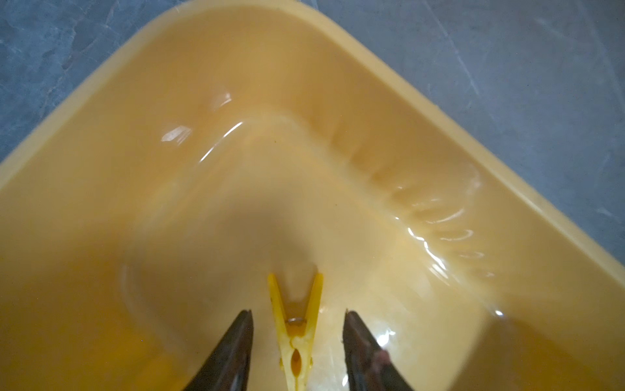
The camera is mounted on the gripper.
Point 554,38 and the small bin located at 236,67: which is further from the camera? point 554,38
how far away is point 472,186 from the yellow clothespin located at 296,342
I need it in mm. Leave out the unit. 102
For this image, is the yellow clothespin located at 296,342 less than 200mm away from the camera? yes
